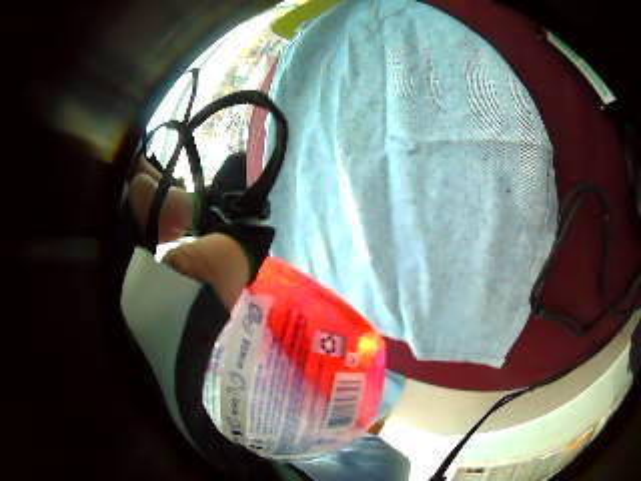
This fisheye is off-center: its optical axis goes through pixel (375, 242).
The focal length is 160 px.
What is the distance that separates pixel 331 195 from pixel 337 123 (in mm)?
85

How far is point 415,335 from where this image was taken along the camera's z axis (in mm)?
188

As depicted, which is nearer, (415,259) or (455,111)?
(455,111)

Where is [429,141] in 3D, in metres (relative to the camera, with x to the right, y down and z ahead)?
(0.046, -0.086, 0.118)

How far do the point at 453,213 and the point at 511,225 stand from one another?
5.2cm

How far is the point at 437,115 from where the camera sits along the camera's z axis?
10.4 centimetres

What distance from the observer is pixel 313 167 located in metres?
0.182

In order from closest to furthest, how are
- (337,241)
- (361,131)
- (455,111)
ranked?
(455,111) < (361,131) < (337,241)

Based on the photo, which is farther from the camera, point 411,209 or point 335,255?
point 335,255

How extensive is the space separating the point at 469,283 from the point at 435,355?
0.124 m

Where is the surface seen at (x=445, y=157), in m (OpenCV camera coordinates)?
(0.058, -0.071, 0.117)

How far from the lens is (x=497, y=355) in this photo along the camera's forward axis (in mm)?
130

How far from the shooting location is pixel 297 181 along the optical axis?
0.205 meters

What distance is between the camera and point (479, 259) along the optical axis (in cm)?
12.6

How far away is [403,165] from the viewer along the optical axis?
137 millimetres

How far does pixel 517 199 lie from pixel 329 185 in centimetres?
18.9

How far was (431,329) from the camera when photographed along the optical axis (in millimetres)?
174

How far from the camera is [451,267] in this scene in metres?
0.144

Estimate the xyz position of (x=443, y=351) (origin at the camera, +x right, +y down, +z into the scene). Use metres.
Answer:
(0.089, 0.144, 0.173)

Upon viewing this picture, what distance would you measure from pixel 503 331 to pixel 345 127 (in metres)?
0.275

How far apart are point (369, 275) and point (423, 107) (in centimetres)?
19.0

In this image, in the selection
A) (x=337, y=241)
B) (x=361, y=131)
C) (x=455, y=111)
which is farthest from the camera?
(x=337, y=241)

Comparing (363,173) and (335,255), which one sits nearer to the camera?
(363,173)
